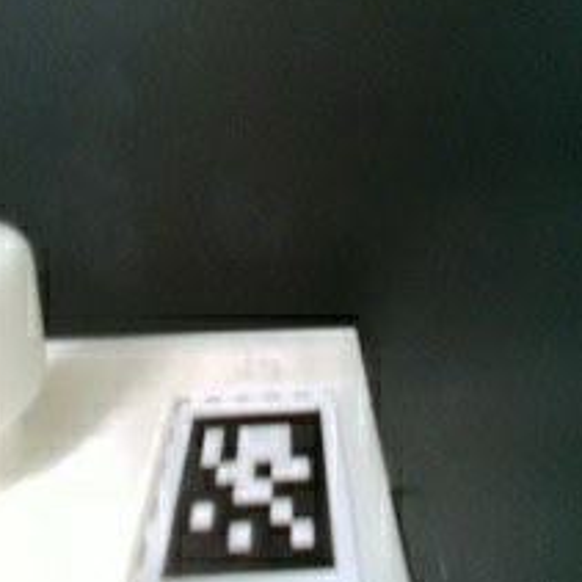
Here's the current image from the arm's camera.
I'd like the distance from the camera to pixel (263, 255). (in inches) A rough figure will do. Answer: 4 inches
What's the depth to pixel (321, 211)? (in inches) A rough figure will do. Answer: 4 inches
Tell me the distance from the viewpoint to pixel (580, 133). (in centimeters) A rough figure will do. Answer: 10 centimeters
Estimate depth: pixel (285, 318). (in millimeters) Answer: 102 millimeters
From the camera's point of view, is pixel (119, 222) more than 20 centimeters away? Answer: No
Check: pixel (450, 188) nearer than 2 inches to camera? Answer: No
